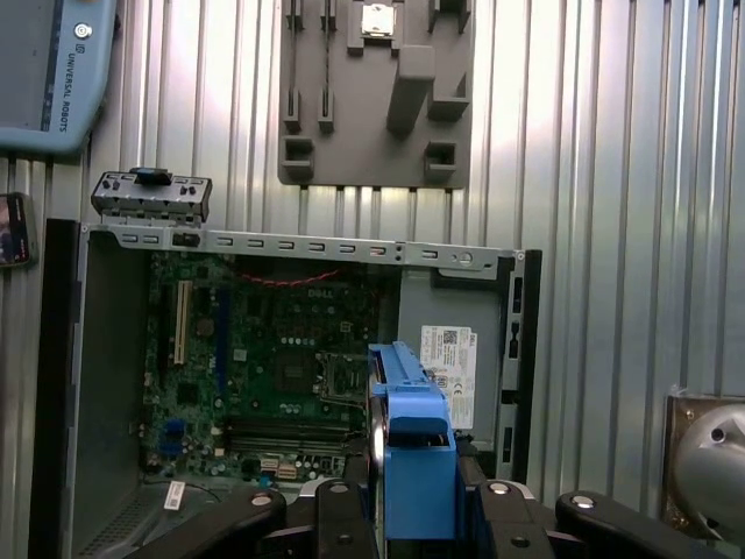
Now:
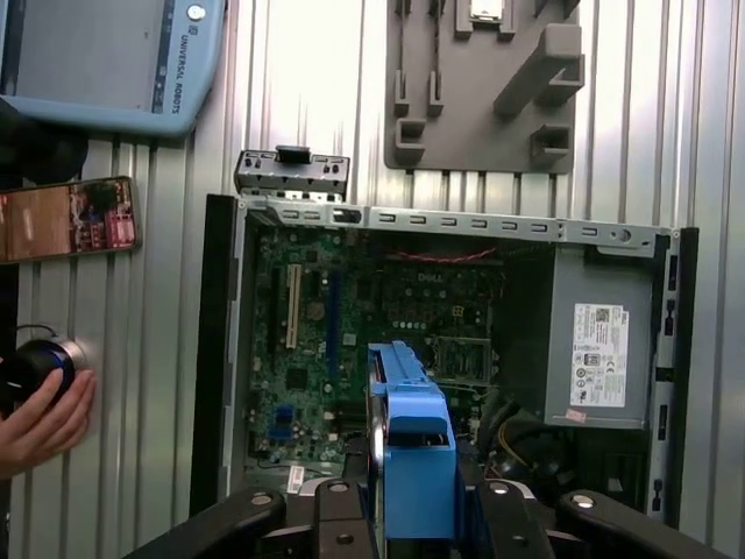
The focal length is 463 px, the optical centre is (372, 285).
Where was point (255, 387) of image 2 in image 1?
[146, 402]
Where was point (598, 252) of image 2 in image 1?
[440, 274]
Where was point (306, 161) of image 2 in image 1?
[166, 182]
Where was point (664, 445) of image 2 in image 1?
[508, 467]
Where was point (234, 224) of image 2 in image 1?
[76, 248]
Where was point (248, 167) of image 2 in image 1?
[106, 189]
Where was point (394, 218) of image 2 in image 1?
[231, 241]
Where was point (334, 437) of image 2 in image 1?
[221, 452]
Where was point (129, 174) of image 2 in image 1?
[26, 190]
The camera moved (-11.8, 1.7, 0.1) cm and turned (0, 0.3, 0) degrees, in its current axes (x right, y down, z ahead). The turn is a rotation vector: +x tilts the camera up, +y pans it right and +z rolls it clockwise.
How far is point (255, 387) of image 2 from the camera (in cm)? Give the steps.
Same point in image 1: (146, 402)
Lens distortion: small
Without the rotation = (146, 402) rotated by (0, -0.3, 0) degrees = (143, 402)
Parallax in x = 143 - 255 = -112 px
Pixels from centre = 143 - 372 = -229 px
Depth = (focal length * move right - pixels from centre * move ahead) / parallax = (463 * (-11.8) - (-229) * 0.1) / (-112) = (-5463.4 - (-22.9)) / (-112) = -5440.5 / (-112) = 48.6 cm
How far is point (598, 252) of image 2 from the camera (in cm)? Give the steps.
Same point in image 1: (440, 274)
Lens distortion: small
Without the rotation = (440, 274) rotated by (0, -0.3, 0) degrees = (438, 274)
Parallax in x = 438 - 598 = -160 px
Pixels from centre = 438 - 372 = 66 px
Depth = (focal length * move right - pixels from centre * move ahead) / parallax = (463 * (-11.8) - 66 * 0.1) / (-160) = (-5463.4 - 6.6) / (-160) = -5470 / (-160) = 34.2 cm
